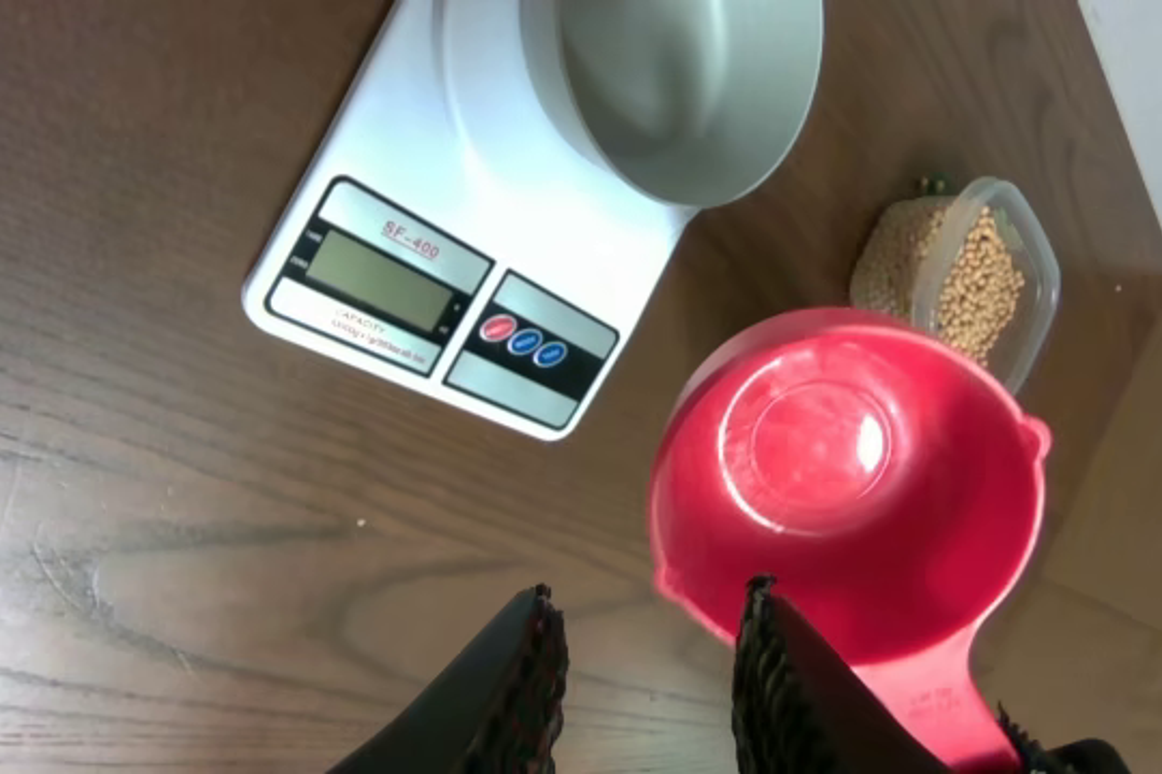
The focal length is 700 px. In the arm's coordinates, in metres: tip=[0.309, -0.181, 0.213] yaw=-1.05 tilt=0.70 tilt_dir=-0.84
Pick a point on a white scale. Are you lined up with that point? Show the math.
White scale: at (465, 256)
Where the gripper would land if lowered straight down: (277, 336)
Error right in the image ≈ 0.069 m
Error up in the image ≈ 0.024 m
Image right, in the arm's axes = (cos(yaw), sin(yaw)) = (cos(-1.05), sin(-1.05)) = (0.498, -0.867)
Image up, in the arm's axes = (-sin(yaw), cos(yaw)) = (0.867, 0.498)
Move = error right · image right + error up · image up = 0.069 · (0.498, -0.867) + 0.024 · (0.867, 0.498) = (0.055, -0.048) m
New position = tip + move = (0.309, -0.181) + (0.055, -0.048) = (0.364, -0.229) m
Length of the move = √(0.055² + (-0.048)²) = 0.073 m
Lined up (within 0.02 m)? 0.073 ≥ 0.02, so no
